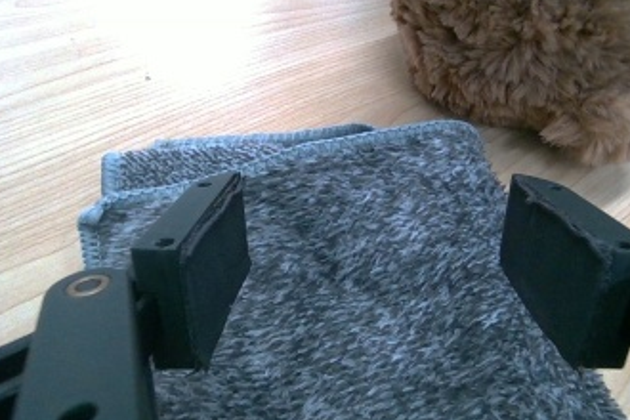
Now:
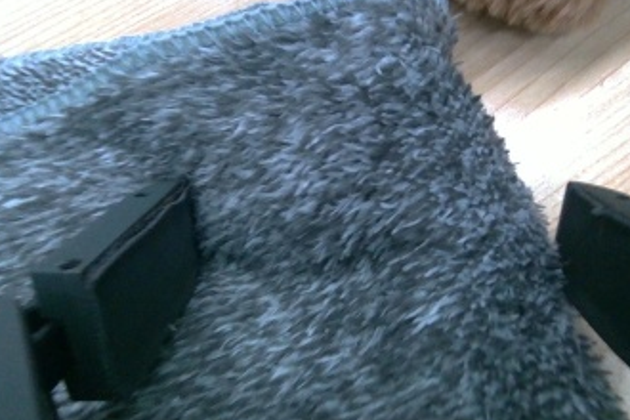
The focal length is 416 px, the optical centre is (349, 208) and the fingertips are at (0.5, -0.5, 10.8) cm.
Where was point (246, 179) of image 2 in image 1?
[372, 229]
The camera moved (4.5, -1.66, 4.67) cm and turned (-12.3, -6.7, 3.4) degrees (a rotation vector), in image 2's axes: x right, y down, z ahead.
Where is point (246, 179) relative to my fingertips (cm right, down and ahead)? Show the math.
Match in image 1: (372, 229)
Lens distortion: small
Corrected for the turn = (372, 229) rotated by (12.3, 6.7, -3.4) degrees = (421, 136)
Shift in x = 421 - 246 = 175 px
Pixels from centre = 421 - 349 = 72 px
Depth = (focal length · move right - pixels from centre · move ahead) / shift = (416 · 4.5 - 72 · 4.67) / 175 = (1872 - 336.24) / 175 = 1535.76 / 175 = 8.8 cm
Right of the camera = (x - centre x) · depth / focal length = (246 - 349) · 8.8 / 416 = -2.2 cm
Down from the camera = (y - centre y) · depth / focal length = (179 - 208) · 8.8 / 416 = -0.6 cm
Offset = (right, down, depth) - fingertips = (-2.2, -0.6, 8.8) - (0.5, -0.5, 10.8) = (-2.7, -0.1, -2.0) cm
Between the fingers? maybe
